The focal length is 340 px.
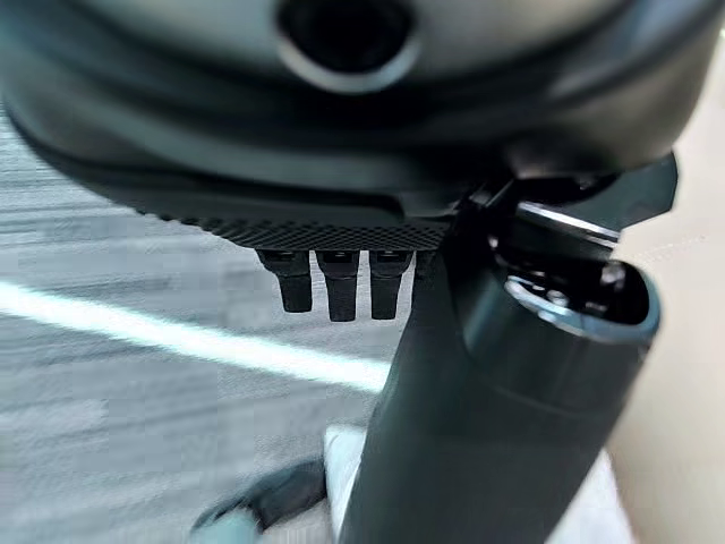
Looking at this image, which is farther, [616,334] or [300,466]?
[300,466]

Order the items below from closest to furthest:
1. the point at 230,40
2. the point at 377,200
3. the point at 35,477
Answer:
the point at 230,40 → the point at 377,200 → the point at 35,477

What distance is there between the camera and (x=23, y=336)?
52.5 centimetres

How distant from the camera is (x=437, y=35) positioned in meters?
0.041

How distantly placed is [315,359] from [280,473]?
178 mm

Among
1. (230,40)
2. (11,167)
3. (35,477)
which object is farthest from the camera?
(11,167)

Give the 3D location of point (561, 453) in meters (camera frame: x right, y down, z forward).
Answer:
(0.033, 0.031, 0.063)

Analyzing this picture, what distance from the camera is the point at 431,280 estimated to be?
0.072m

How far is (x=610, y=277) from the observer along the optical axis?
0.197 ft

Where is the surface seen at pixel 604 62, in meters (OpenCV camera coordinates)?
(0.029, -0.028, 0.044)

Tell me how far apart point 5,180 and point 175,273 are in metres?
0.329

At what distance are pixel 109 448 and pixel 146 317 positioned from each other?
19.7cm

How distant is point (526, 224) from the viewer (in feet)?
0.197

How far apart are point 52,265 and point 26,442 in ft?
0.884

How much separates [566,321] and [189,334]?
61.8 centimetres

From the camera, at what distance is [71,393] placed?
51.7 centimetres

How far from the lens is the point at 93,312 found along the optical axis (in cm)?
55.0

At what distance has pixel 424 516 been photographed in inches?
3.10

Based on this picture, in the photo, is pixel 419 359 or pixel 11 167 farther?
pixel 11 167

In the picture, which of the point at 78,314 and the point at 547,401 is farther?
the point at 78,314

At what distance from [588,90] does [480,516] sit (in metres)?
0.080

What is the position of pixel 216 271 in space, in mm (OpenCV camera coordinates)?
(-281, -24, 595)

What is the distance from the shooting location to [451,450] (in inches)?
2.80
